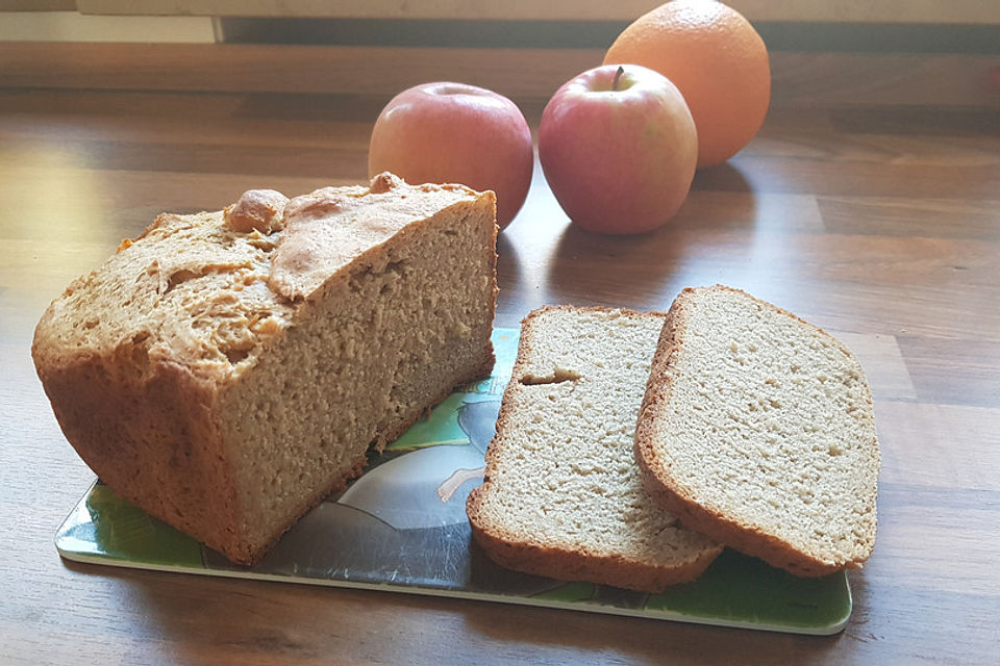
> What distance is the green cutting board at pixel x=436, y=535 from the camera at? (in cm) Answer in JSON.
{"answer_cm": 45.8}
> What's the camera depth reading for the red apple at pixel x=618, y=148? (in cm) Answer in JSON.
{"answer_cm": 59.5}
> the depth at the spot at pixel x=7, y=322? (in cm) Answer in JSON.
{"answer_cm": 57.5}
> Where along the depth axis is the loaf of bread at pixel x=270, y=349, counting from the camera? (in cm) Answer in JSON.
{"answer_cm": 42.8}
> How far is the sliced bread slice at pixel x=760, y=433 from me, looking through this camera? (in cm) Answer in JSON.
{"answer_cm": 46.6}
> Estimate the distance from the camera to the spot at pixel x=948, y=406. (in cm) Answer in JSON.
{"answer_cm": 51.7}
